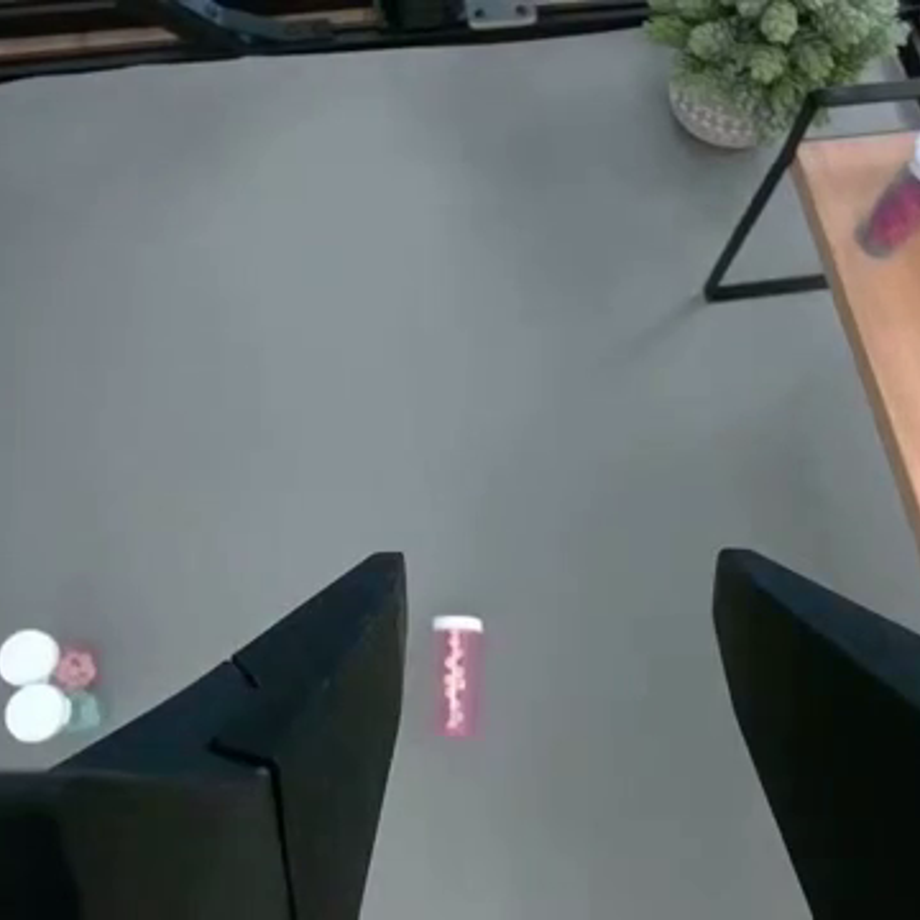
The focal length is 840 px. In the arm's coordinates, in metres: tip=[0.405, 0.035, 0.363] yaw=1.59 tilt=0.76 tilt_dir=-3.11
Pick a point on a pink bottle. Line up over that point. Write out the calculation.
Pink bottle: pixel (453, 670)
Where the gripper would land: (523, 757)
Error right in the image ≈ -0.038 m
Error up in the image ≈ 0.045 m
Image right, in the arm's axes = (cos(yaw), sin(yaw)) = (cos(1.59), sin(1.59)) = (-0.019, 1.000)
Image up, in the arm's axes = (-sin(yaw), cos(yaw)) = (-1.000, -0.019)
Move = error right × image right + error up × image up = -0.038 × (-0.019, 1.000) + 0.045 × (-1.000, -0.019) = (-0.044, -0.039) m
New position = tip + move = (0.405, 0.035) + (-0.044, -0.039) = (0.361, -0.004) m
Length of the move = √((-0.044)² + (-0.039)²) = 0.059 m
Already lined up (within 0.02 m)? 0.059 ≥ 0.02, so no
